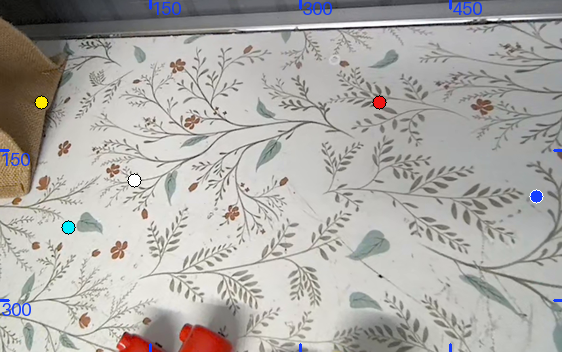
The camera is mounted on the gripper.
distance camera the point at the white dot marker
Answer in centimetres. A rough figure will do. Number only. 43
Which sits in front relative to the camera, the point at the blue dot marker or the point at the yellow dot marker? point at the blue dot marker
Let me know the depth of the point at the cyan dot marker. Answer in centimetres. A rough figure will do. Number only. 42
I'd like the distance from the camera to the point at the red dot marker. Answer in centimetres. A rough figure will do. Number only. 41
